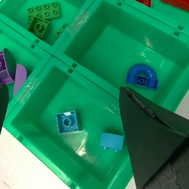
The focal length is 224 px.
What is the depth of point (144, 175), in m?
0.100
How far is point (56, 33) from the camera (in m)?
0.393
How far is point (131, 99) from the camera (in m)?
0.122
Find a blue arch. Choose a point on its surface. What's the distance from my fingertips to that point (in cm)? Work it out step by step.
Where the fingertips would meet: pixel (62, 90), depth: about 14.9 cm
Blue arch: pixel (142, 77), depth: about 34.2 cm
Ahead = object depth - fingertip depth = 34.2 - 14.9 = 19.3 cm
Right of the fingertips: about 11.4 cm
Down from the fingertips: about 0.3 cm
Total distance = sqrt(ahead^2 + right^2 + down^2) = sqrt(19.3^2 + 11.4^2 + 0.3^2) = 22.4 cm
